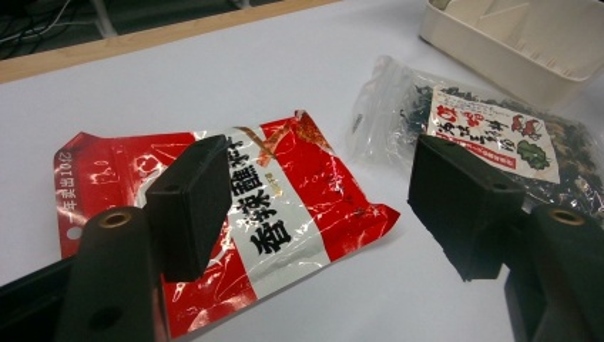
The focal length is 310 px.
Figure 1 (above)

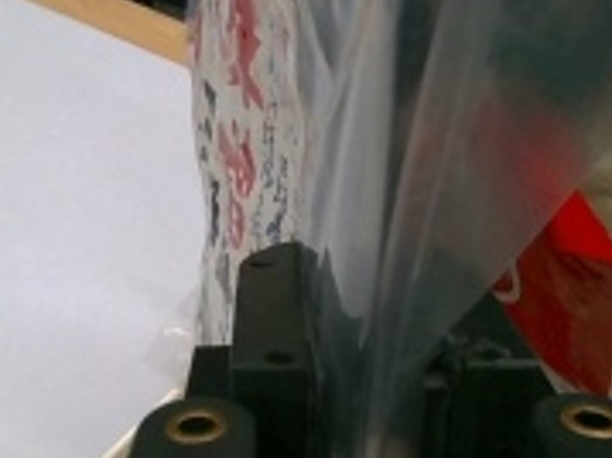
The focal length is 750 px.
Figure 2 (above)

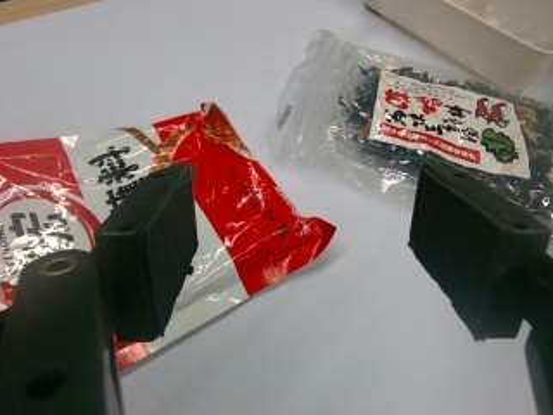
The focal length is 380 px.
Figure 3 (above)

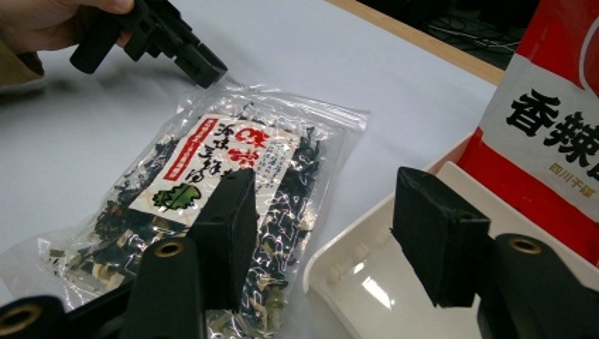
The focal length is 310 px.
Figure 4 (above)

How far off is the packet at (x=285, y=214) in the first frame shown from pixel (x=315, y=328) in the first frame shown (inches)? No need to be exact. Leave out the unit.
3

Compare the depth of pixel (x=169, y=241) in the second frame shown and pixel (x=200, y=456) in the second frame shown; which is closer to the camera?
pixel (x=200, y=456) in the second frame shown

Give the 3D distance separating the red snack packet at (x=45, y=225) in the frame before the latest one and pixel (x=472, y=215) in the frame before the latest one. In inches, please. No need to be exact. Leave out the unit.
8

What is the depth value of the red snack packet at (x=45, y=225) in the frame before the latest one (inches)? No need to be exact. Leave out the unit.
8

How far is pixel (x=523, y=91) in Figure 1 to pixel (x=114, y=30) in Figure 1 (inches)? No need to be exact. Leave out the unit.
68

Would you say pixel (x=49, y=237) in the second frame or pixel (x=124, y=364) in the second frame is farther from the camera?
pixel (x=49, y=237) in the second frame

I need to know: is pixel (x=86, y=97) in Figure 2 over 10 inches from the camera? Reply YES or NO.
YES

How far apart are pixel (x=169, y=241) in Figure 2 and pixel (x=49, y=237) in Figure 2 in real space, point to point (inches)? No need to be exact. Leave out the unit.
3

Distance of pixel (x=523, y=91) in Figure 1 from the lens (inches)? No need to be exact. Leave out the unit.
15

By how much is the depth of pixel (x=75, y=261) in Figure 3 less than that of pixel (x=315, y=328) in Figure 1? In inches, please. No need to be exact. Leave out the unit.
5

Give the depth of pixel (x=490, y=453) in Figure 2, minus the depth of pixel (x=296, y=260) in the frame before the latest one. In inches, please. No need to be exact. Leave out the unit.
-6

